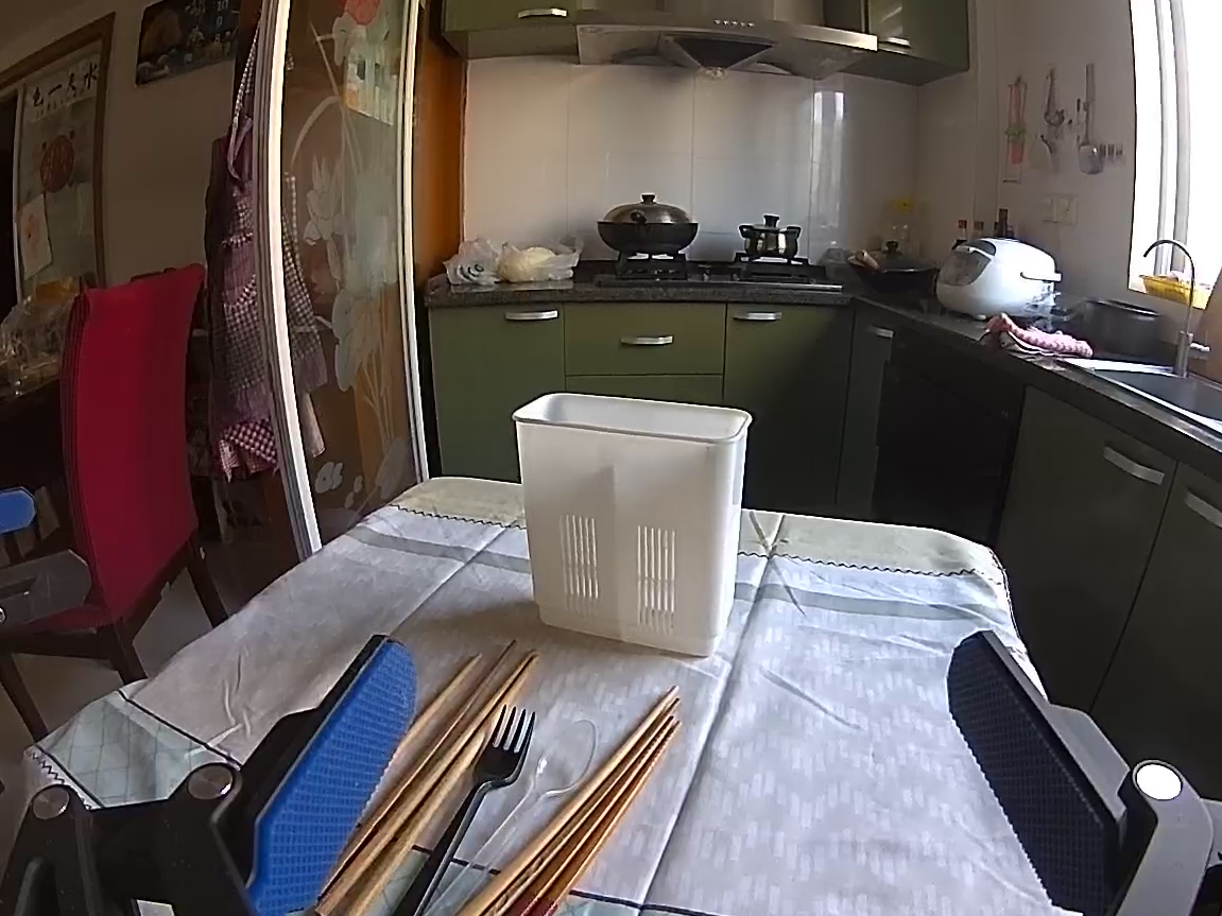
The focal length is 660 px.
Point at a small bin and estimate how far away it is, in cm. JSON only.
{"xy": [634, 489], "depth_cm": 38.7}
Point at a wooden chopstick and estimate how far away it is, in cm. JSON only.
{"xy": [516, 868], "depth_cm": 25.8}
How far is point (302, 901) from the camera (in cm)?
6.2
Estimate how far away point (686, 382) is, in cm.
191.5
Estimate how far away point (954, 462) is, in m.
1.338
